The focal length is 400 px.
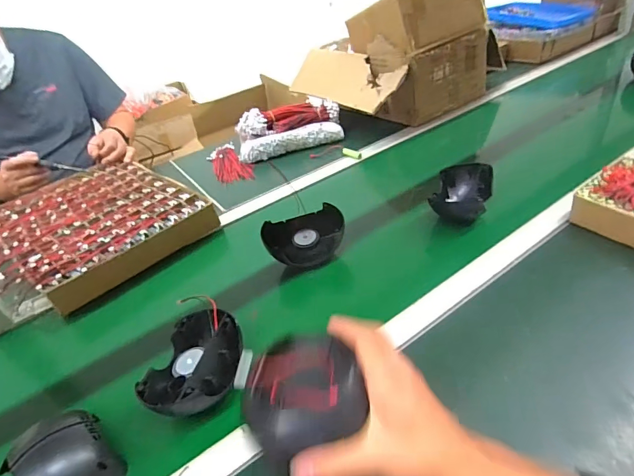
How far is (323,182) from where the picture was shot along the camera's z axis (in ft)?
2.932

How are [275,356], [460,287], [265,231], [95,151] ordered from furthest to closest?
[95,151]
[265,231]
[460,287]
[275,356]

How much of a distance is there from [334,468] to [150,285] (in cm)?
53.8

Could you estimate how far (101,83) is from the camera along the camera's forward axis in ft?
3.917

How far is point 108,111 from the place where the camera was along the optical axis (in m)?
1.235

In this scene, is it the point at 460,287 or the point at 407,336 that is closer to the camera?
the point at 407,336

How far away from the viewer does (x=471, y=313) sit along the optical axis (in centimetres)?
51.8

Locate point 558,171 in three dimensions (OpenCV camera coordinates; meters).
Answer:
(0.842, -0.231, 1.346)

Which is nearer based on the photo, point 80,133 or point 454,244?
point 454,244

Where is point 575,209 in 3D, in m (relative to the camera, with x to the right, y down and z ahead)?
(0.412, -0.046, 0.612)

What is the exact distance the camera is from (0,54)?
93.6 cm

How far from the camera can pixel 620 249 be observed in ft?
1.867

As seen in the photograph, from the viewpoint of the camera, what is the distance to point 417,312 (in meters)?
0.532

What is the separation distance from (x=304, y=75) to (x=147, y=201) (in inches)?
25.09

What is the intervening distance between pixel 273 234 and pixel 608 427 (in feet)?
1.591

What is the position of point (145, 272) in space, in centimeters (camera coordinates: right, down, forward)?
(-30.5, 6.2, 72.4)

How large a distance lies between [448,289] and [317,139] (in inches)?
22.94

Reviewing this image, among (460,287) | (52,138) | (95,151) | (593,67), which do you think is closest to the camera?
(460,287)

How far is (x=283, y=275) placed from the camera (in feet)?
2.222

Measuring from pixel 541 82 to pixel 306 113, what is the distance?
84.1 cm

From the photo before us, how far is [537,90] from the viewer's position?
4.287 ft

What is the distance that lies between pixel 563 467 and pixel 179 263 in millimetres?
657

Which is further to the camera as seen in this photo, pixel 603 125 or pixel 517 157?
pixel 603 125
